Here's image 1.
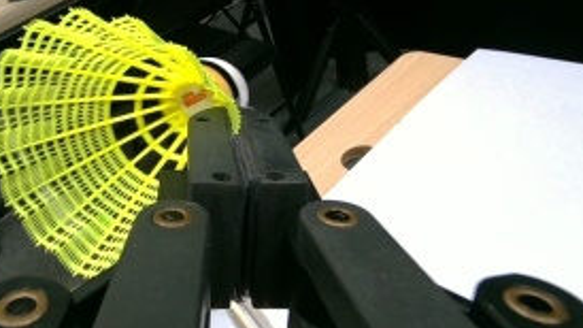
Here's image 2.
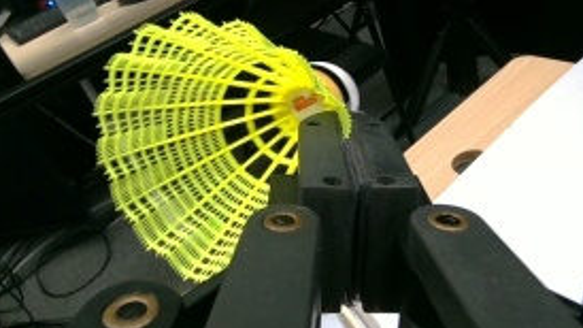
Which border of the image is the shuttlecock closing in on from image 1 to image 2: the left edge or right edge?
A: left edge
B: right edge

B

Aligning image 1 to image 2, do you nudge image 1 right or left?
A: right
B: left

A

